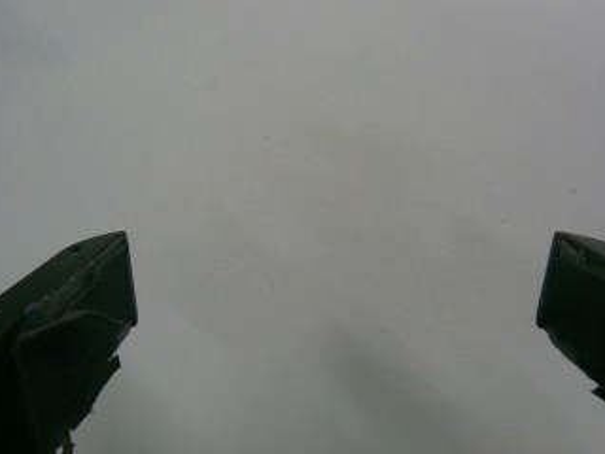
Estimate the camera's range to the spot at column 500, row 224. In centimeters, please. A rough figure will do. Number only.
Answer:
18
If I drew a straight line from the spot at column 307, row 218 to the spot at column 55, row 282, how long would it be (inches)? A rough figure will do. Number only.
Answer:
5
